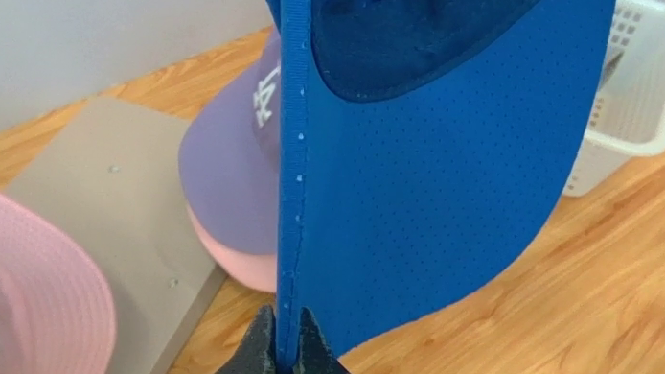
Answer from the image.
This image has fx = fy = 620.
- Is it the spot at <256, 73> or the spot at <609, 256> that's closer to the camera?
- the spot at <256, 73>
- How far away from the viewer does the spot at <585, 188> sit, in centimetres?
- 62.0 centimeters
- Does the spot at <14, 22> appear closer to the camera than the spot at <414, 158> in this picture?
- no
- How far are the spot at <628, 119> and the spot at <14, 22> from each other, in centimetres?
- 60.6 centimeters
- Estimate the true distance between the spot at <414, 158> and the spot at <256, 73>. [centimetres]
- 27.5 centimeters
